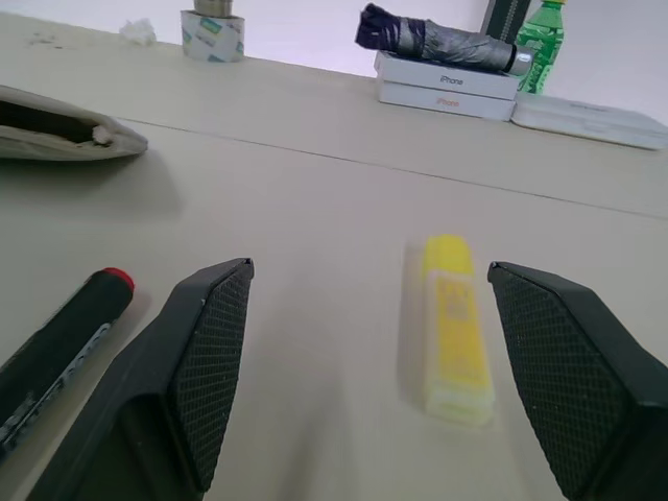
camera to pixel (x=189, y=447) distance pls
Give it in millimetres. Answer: About 62 millimetres.
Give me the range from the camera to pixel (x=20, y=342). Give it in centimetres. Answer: Somewhere near 15.2 centimetres.
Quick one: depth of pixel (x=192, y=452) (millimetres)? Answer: It's 63 millimetres away.
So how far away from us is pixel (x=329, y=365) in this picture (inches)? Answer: Looks like 6.3 inches.
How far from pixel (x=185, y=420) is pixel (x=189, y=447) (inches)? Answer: My estimate is 0.2 inches.
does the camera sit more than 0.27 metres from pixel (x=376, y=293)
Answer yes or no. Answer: no
